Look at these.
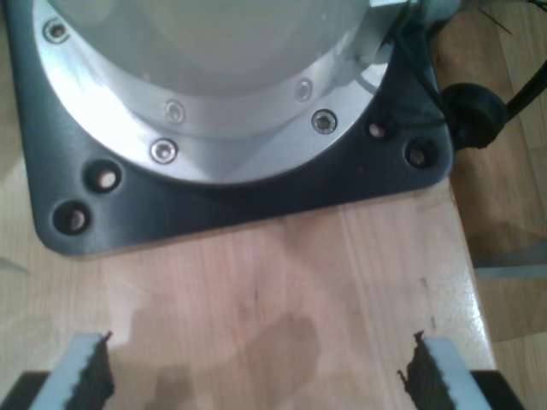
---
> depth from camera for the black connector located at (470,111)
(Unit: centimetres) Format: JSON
{"estimate_cm": 18.6}
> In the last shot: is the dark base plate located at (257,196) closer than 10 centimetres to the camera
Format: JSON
{"estimate": false}
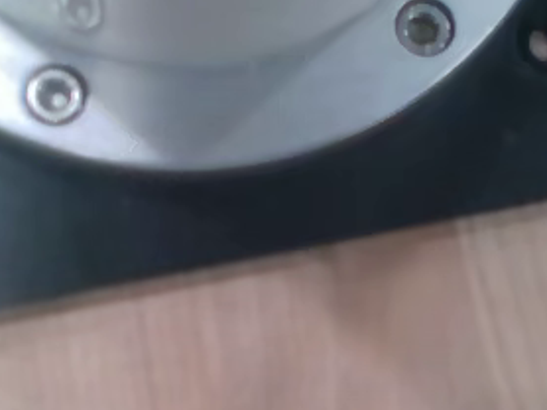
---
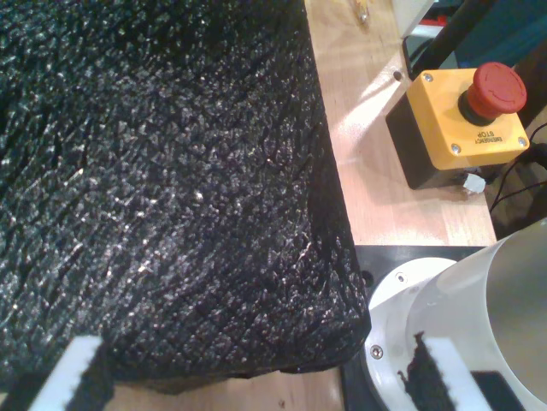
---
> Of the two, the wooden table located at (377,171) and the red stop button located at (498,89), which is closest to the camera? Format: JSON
{"estimate": "red stop button"}
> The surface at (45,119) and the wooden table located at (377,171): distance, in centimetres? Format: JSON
{"estimate_cm": 23.9}
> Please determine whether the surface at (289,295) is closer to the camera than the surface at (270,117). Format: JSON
{"estimate": true}
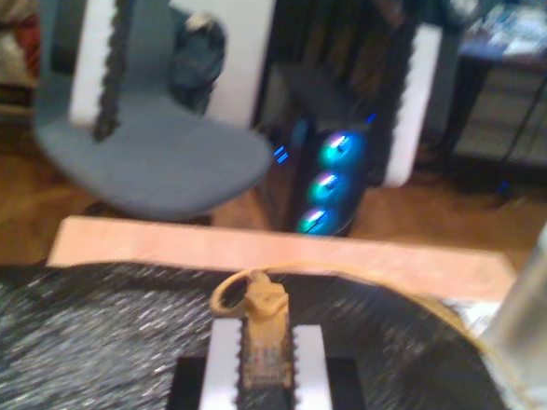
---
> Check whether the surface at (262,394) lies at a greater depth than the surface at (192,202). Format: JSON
{"estimate": false}
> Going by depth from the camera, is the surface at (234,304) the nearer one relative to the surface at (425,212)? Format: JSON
{"estimate": true}
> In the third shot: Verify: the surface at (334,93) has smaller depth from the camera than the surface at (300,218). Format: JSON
{"estimate": false}
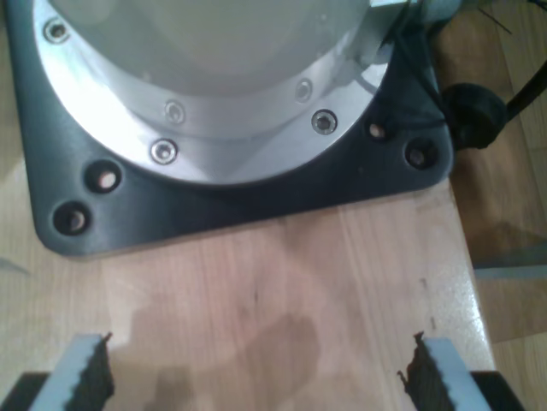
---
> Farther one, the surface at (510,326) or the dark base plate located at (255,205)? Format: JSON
{"estimate": "surface at (510,326)"}
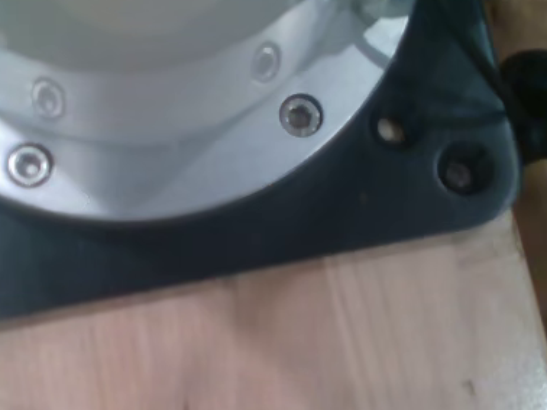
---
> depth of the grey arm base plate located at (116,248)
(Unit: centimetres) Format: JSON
{"estimate_cm": 18.0}
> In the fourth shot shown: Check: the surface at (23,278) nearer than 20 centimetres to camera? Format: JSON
{"estimate": false}
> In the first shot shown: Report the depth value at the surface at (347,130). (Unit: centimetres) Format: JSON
{"estimate_cm": 17.6}
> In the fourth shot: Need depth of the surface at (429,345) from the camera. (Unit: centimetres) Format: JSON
{"estimate_cm": 53.6}
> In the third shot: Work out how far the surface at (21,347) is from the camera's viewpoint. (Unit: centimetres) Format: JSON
{"estimate_cm": 20.3}
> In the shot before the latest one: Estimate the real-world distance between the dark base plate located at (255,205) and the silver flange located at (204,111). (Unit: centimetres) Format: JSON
{"estimate_cm": 4.4}
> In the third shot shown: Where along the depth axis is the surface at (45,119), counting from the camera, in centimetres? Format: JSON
{"estimate_cm": 24.5}
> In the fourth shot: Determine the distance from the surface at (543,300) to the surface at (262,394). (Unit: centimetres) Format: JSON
{"estimate_cm": 30.2}
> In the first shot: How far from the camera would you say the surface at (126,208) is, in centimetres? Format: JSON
{"estimate_cm": 17.9}
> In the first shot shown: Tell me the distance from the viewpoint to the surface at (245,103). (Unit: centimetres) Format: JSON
{"estimate_cm": 15.0}
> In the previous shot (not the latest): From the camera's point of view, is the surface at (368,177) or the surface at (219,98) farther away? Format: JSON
{"estimate": "surface at (368,177)"}
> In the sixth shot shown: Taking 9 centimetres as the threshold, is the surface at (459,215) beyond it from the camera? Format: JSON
{"estimate": true}
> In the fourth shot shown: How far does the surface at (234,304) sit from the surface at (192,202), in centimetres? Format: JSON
{"estimate_cm": 77.5}
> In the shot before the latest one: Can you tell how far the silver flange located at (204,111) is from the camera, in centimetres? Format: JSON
{"estimate_cm": 15.0}
